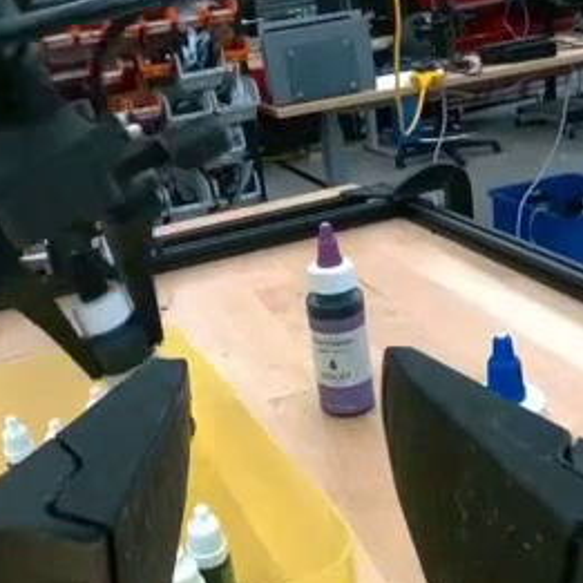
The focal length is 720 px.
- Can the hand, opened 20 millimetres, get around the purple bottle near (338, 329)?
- no
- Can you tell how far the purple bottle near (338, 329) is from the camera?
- 0.428 metres from the camera.
